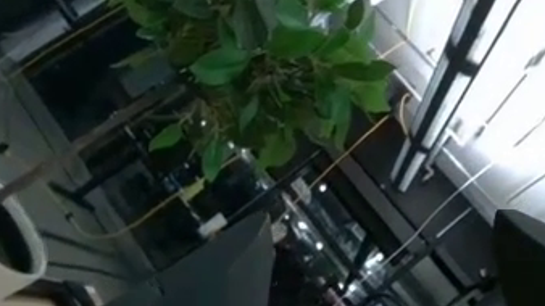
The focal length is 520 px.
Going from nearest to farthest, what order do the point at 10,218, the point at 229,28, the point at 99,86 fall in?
1. the point at 229,28
2. the point at 10,218
3. the point at 99,86

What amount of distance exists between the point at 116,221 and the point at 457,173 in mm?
3199

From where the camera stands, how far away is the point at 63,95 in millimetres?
4967

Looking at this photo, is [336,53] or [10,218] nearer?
[336,53]

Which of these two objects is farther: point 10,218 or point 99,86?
point 99,86

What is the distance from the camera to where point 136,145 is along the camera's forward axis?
506.2 centimetres

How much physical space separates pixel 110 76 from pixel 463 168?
348.9cm

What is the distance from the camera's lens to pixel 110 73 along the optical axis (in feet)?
16.864

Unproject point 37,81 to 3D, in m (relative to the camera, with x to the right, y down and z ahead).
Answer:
(-2.029, -0.630, 4.798)

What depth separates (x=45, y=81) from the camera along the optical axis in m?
4.855

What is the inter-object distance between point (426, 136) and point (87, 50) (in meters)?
3.111

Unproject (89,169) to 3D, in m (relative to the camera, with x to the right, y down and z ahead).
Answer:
(-1.689, 0.155, 5.102)

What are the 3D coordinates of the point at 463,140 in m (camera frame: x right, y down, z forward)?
(1.769, -0.112, 4.668)

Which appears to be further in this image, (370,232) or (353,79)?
(370,232)

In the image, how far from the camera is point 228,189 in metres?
4.772

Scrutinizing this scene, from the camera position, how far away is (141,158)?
16.482ft

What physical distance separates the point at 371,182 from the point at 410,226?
53.3 centimetres

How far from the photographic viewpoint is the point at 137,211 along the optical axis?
4.871m

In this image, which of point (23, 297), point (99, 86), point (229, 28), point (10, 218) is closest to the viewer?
point (229, 28)

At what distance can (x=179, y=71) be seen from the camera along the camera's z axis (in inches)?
15.62

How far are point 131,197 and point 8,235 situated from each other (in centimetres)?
459.5

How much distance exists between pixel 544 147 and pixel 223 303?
13.743 ft

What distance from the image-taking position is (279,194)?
4.767 m
